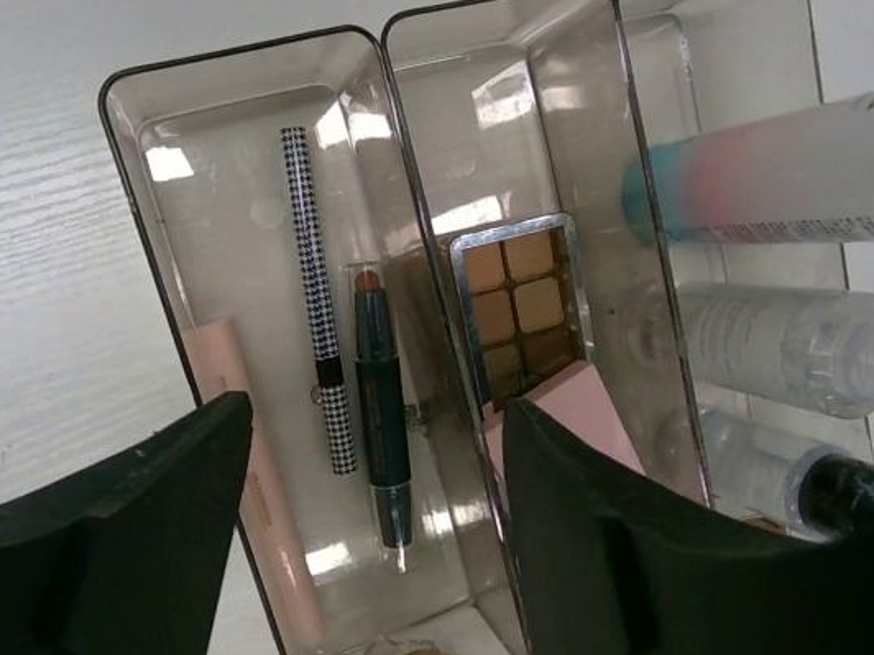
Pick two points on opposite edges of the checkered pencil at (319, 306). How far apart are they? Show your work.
Real size ≈ 13.3 cm
Edge pixels: (291, 126), (345, 473)
Size in pixels = √((345 - 291)² + (473 - 126)²) = 351 px
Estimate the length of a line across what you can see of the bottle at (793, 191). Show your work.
Real size ≈ 4.0 cm
Edge pixels: (789, 114), (796, 240)
Size in pixels = √((796 - 789)² + (240 - 114)²) = 126 px
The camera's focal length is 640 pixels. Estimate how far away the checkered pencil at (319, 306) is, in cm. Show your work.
Depth = focal length · real size / size in pixels = 640 · 13.3 / 351 = 24.3 cm
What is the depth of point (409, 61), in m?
0.24
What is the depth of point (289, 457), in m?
0.25
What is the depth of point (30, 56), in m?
0.21
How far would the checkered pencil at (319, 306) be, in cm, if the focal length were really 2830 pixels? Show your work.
Depth = focal length · real size / size in pixels = 2830 · 13.3 / 351 = 107.2 cm
